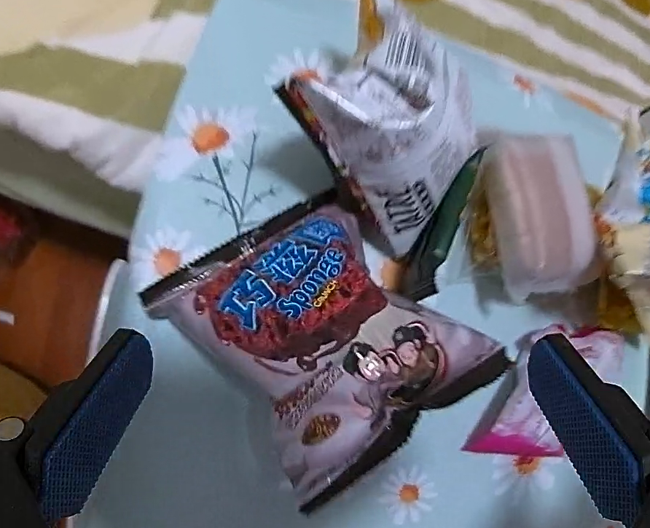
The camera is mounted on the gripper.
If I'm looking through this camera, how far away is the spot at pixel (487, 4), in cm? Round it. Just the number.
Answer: 61
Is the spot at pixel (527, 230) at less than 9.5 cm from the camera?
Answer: No
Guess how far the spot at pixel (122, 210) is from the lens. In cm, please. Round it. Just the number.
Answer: 55
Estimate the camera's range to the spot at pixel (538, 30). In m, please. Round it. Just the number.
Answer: 0.64
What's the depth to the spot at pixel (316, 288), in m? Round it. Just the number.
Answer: 0.18
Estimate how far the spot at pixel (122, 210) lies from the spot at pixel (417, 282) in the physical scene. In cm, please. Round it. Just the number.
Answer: 47
